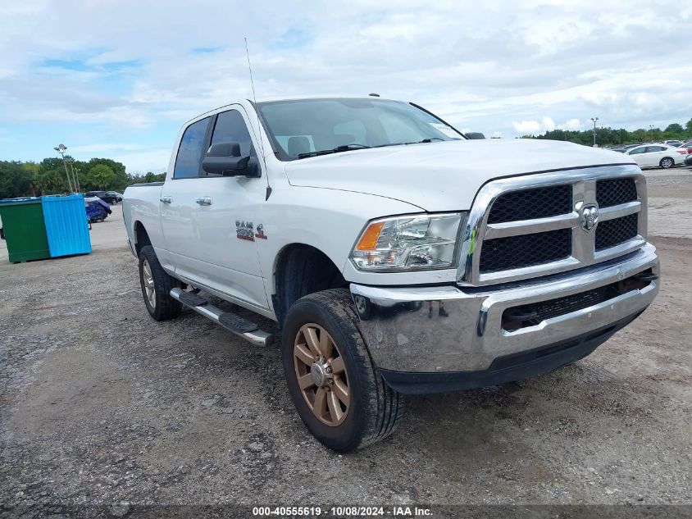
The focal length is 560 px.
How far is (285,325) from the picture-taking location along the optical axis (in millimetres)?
2989

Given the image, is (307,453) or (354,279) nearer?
(354,279)

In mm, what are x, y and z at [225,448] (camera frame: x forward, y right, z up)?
(3012, -654, -1020)

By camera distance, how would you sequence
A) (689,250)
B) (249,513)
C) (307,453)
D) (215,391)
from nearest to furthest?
(249,513)
(307,453)
(215,391)
(689,250)

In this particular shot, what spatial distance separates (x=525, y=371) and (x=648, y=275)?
38.1 inches

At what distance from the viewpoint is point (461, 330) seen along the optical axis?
88.3 inches

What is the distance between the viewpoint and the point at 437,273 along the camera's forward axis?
7.51 feet

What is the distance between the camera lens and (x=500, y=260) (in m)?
2.36

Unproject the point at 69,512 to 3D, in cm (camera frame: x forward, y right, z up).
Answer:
(253, -126, -115)

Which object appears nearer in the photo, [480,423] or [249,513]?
[249,513]

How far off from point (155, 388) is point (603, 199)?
312 cm

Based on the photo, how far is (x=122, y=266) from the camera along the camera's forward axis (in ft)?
33.2

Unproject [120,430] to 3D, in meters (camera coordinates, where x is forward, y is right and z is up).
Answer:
(3.32, -1.34, -1.02)

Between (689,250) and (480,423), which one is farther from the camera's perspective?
(689,250)

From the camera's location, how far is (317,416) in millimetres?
2908

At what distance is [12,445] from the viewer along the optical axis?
10.6 feet

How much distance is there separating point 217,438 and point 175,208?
2.19 metres

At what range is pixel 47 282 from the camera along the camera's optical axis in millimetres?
9043

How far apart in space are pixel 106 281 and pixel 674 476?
26.4ft

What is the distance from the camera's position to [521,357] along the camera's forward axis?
93.8 inches

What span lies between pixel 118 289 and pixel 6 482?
533cm

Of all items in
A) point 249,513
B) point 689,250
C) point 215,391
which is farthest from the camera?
point 689,250

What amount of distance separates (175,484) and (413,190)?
180 centimetres
